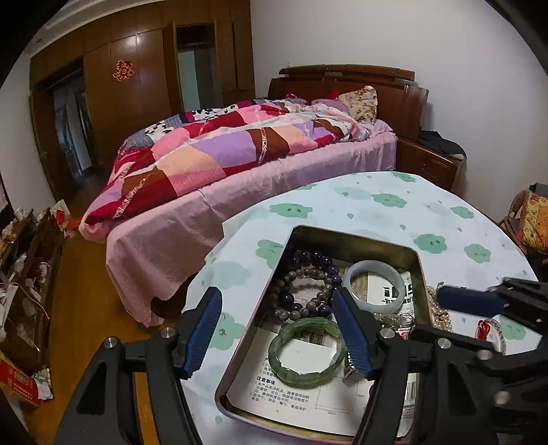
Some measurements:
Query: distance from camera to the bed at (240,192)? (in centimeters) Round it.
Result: 78 centimeters
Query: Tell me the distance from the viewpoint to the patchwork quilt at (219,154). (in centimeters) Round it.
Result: 76 centimeters
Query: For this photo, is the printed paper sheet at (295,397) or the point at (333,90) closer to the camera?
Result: the printed paper sheet at (295,397)
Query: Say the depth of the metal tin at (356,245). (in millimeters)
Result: 225 millimeters
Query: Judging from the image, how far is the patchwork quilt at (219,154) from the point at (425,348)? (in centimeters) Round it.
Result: 84 centimeters
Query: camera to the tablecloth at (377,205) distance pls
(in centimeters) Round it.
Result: 34 centimeters
